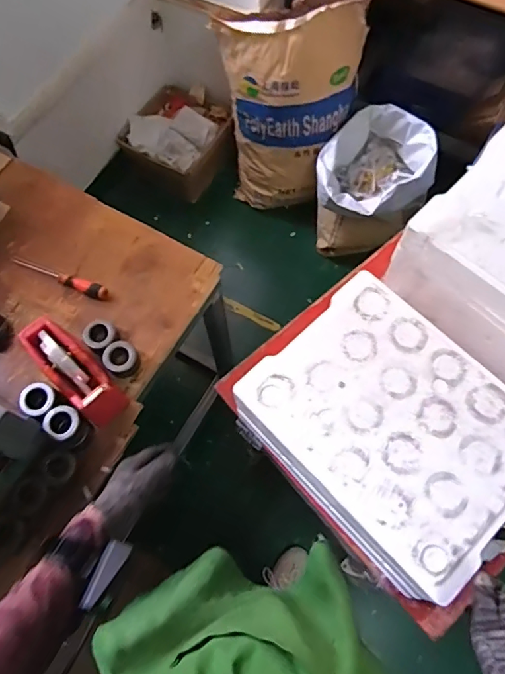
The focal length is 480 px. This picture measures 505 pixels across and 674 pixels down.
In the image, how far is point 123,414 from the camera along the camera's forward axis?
860 millimetres

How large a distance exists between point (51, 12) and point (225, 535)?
1.551 m

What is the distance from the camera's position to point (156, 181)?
1.716m

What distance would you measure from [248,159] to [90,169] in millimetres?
550

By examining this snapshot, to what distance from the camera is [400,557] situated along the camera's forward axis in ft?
1.974

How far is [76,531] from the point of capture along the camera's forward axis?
53.1 cm

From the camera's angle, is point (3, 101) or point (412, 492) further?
point (3, 101)

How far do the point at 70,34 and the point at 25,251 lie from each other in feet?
2.573

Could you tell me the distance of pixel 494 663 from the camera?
0.485 m

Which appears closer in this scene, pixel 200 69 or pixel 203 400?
pixel 203 400

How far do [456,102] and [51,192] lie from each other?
1.266 metres

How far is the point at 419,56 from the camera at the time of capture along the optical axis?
75.86 inches

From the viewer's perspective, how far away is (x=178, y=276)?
3.213 ft

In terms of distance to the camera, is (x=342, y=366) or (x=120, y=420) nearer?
(x=342, y=366)

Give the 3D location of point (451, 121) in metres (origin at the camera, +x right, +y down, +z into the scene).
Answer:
(0.644, -0.695, 1.562)

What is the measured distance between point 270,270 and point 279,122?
565 mm

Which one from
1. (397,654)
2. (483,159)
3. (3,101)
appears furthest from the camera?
(3,101)

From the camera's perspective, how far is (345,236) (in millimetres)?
1632

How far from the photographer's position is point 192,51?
1.692 meters

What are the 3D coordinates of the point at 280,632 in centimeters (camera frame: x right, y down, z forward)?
(2.9, 30.9, 50.5)

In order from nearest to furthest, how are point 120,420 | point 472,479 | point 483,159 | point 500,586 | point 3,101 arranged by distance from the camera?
point 500,586
point 472,479
point 483,159
point 120,420
point 3,101

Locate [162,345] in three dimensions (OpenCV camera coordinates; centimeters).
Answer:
(-17.1, 1.7, 91.7)

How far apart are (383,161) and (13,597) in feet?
5.024
